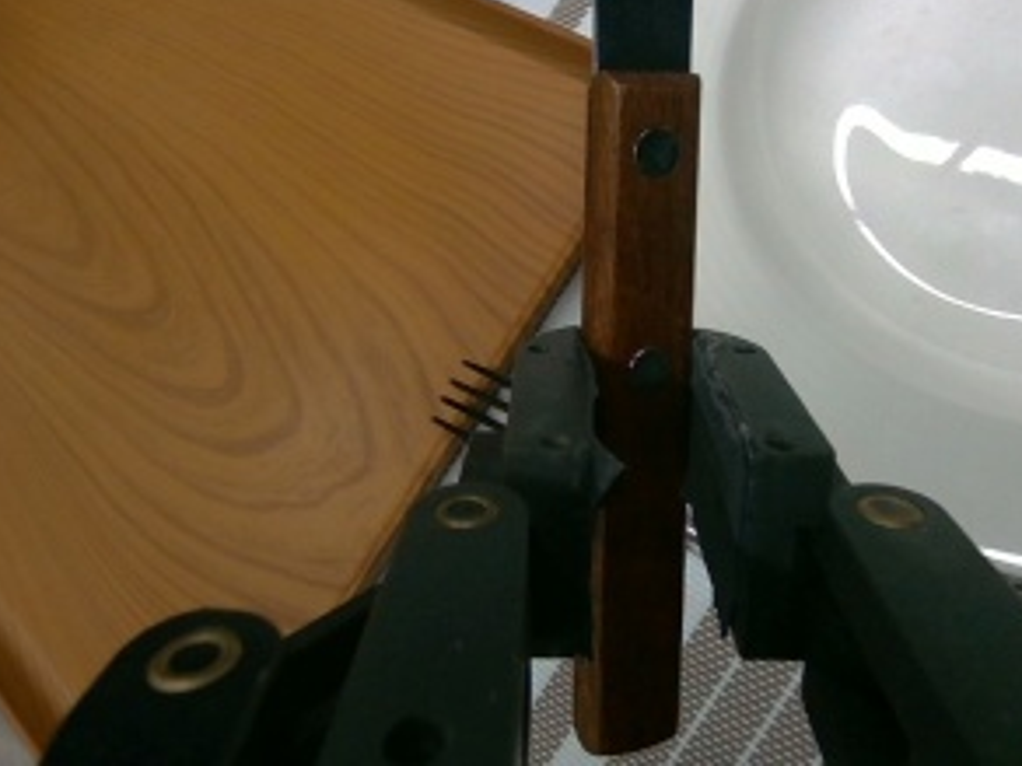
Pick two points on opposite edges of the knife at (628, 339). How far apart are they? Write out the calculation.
True size: about 1.3 cm
Edge pixels: (584, 338), (689, 342)
Apparent size = sqrt((689 - 584)^2 + (342 - 338)^2) = 105 px
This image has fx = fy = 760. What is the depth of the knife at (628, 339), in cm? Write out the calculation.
Distance from the camera = focal length * true size / apparent size = 760 * 1.3 / 105 = 9.4 cm
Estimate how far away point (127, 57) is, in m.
0.30
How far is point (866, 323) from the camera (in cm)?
17.0
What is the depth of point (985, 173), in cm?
17.9
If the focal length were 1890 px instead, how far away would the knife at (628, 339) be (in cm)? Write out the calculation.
Distance from the camera = focal length * true size / apparent size = 1890 * 1.3 / 105 = 23.4 cm
